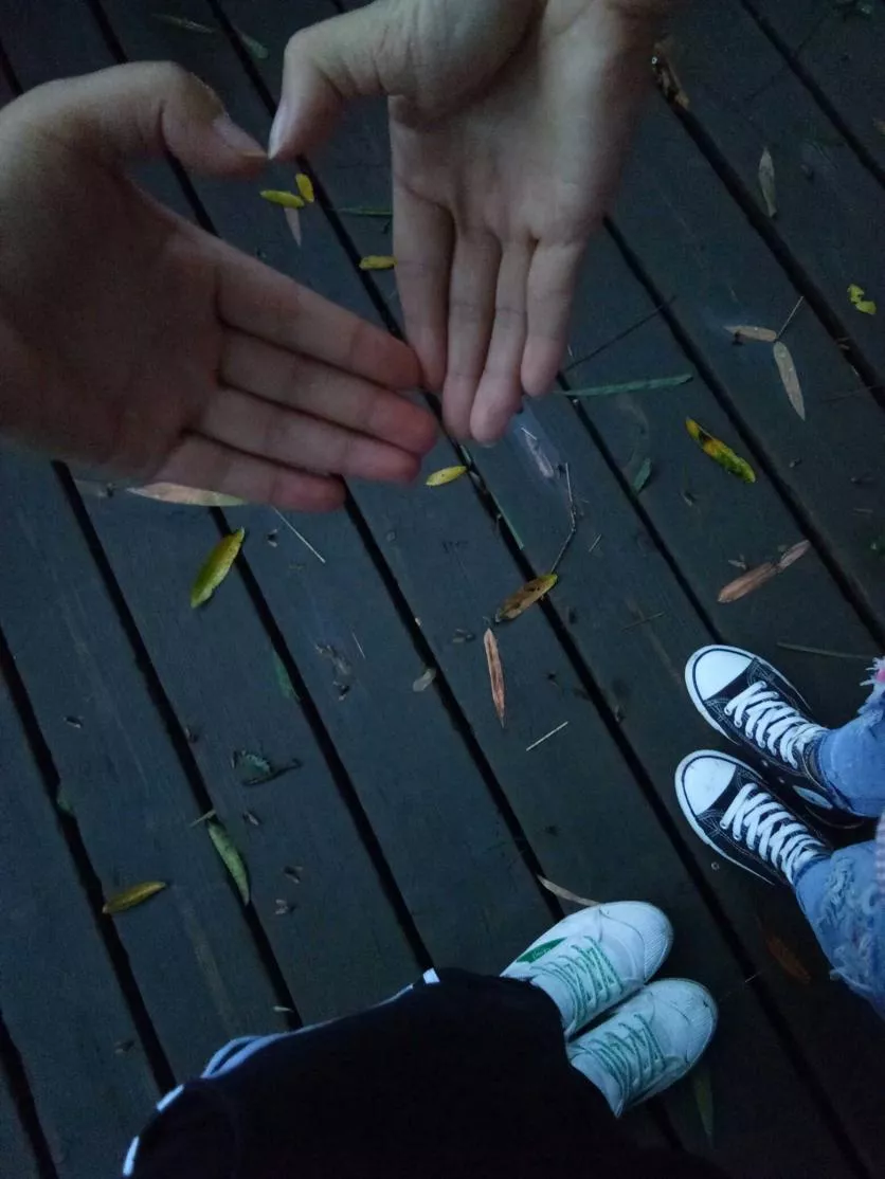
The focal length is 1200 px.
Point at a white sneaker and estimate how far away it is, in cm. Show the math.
Location: (596, 959)
Edges: (507, 978), (669, 922)
Span in the image = √((669 - 507)² + (978 - 922)²) = 171 px
Physical span ≈ 16.7 cm
Depth = focal length × physical span / span in the image = 1200 × 16.7 / 171 = 117.2 cm
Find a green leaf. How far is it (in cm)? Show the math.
Location: (630, 385)
Edges: (564, 395), (692, 378)
Span in the image = √((692 - 564)² + (395 - 378)²) = 129 px
Physical span ≈ 14.1 cm
Depth = focal length × physical span / span in the image = 1200 × 14.1 / 129 = 131.2 cm
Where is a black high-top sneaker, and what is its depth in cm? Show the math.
Location: (765, 724)
Edges: (702, 649), (851, 828)
Span in the image = √((851 - 702)² + (828 - 649)²) = 233 px
Physical span ≈ 23.8 cm
Depth = focal length × physical span / span in the image = 1200 × 23.8 / 233 = 122.6 cm
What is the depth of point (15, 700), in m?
1.250
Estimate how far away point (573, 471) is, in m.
1.283
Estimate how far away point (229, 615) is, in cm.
125.8
